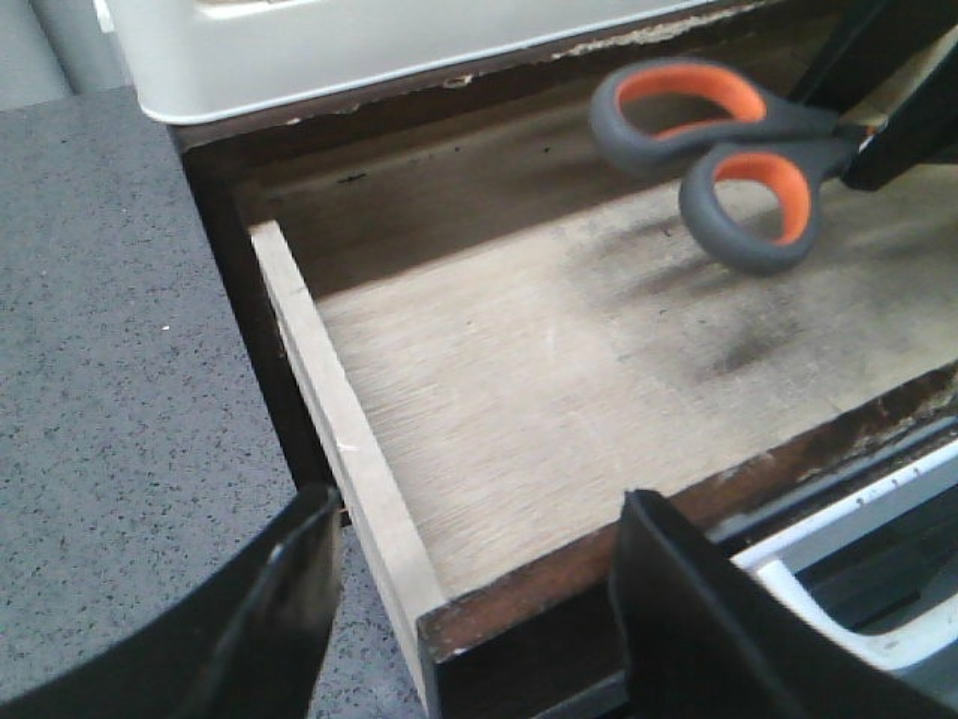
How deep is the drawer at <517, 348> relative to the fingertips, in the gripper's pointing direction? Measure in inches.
6.0
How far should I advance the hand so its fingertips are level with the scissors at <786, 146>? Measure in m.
0.140
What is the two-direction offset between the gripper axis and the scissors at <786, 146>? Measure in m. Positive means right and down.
0.098, -0.044
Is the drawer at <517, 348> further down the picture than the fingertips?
no
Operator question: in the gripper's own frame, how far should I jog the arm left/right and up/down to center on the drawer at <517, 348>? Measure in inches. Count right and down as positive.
0.6, 1.1
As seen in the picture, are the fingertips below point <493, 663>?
no
